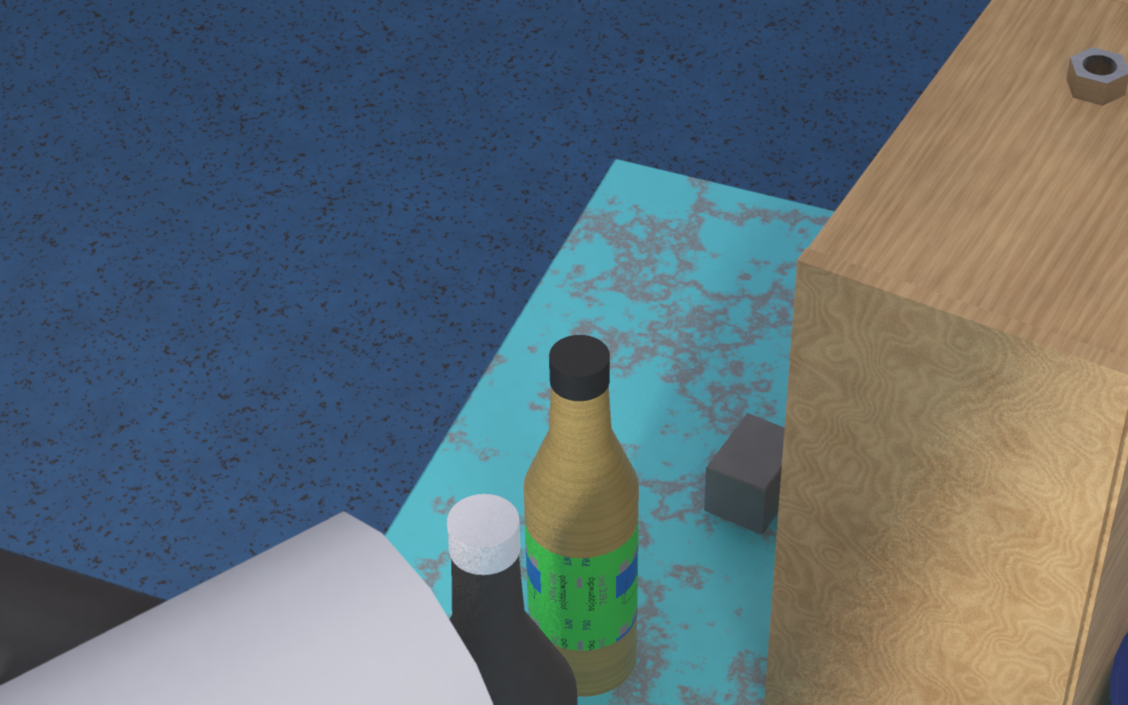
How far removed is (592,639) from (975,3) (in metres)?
1.947

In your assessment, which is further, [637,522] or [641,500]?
[641,500]

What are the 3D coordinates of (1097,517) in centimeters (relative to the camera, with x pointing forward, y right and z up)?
(102.3, 24.0, -7.4)

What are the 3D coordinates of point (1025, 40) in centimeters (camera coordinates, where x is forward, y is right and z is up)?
(113.8, 23.1, 15.6)

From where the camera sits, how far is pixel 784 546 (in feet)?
3.763

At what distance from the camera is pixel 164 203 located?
2.718 meters

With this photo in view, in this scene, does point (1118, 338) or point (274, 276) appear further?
point (274, 276)

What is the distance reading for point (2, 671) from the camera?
0.631m

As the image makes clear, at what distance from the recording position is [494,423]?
141.2 centimetres

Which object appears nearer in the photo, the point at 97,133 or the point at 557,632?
the point at 557,632

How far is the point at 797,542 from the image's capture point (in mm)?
1140

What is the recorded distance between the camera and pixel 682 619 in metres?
1.296

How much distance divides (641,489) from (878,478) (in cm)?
30.8

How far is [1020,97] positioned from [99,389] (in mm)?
1572

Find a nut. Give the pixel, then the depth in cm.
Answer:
(1097, 76), 109.3 cm

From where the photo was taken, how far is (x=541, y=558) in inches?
46.88

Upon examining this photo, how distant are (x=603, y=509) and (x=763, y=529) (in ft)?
0.671

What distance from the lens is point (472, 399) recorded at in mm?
1428
